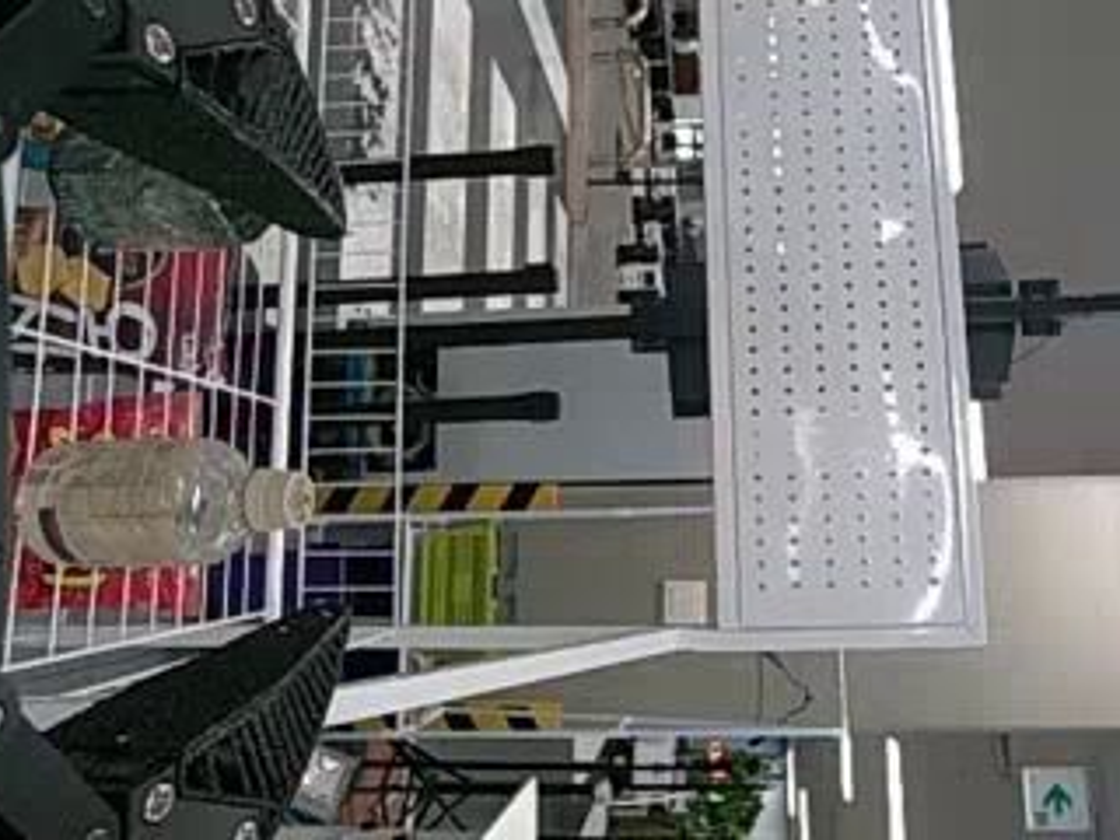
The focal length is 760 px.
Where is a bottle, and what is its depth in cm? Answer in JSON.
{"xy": [124, 502], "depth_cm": 35.6}
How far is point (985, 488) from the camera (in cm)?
211.6
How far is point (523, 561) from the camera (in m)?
2.218
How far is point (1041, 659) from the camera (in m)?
2.035
